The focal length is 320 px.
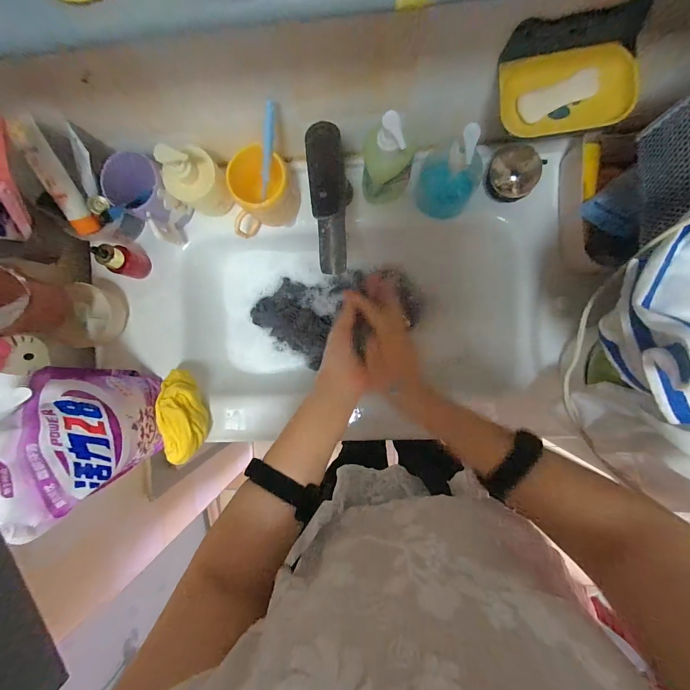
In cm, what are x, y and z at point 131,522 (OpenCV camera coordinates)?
(-47.4, 39.3, 71.9)

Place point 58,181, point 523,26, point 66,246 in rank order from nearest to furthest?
point 523,26
point 58,181
point 66,246

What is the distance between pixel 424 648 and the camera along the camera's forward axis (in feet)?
0.60

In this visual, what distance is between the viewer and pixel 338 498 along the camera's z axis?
428mm

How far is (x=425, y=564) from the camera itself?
0.24 m

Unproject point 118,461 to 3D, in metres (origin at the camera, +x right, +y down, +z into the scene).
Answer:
(-0.331, 0.170, 0.473)

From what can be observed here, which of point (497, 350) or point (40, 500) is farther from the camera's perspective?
point (497, 350)

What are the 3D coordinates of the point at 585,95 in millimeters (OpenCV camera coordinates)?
(268, -278, 360)

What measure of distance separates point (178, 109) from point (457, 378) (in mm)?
697

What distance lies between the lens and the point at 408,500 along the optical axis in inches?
13.22

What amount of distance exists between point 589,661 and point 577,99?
0.50 meters

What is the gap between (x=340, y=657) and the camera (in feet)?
0.61

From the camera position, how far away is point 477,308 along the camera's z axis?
61.4 cm

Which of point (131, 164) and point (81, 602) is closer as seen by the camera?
point (131, 164)

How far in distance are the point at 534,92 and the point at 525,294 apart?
279mm

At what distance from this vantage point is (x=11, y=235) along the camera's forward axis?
424 millimetres

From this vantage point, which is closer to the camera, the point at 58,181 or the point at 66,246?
the point at 58,181

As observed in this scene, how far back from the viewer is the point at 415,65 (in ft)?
1.29

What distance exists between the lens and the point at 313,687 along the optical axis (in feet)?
0.57

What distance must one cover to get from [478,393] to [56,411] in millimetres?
656

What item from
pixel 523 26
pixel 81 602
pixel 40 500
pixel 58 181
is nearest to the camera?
pixel 523 26

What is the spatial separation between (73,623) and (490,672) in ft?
2.76

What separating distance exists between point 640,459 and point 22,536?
2.270ft
